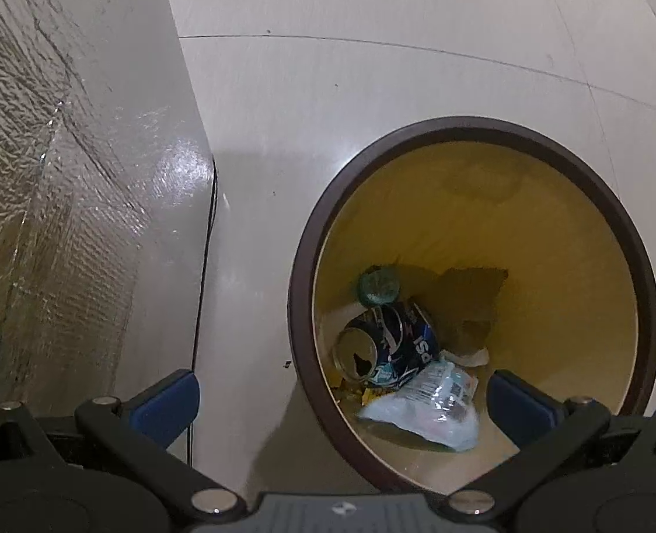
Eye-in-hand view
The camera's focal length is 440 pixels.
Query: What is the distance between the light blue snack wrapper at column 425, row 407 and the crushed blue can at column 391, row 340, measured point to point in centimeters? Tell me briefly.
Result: ~8.7 cm
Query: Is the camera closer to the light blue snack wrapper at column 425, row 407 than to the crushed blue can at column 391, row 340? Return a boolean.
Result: true
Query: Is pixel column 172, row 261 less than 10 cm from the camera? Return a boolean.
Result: false
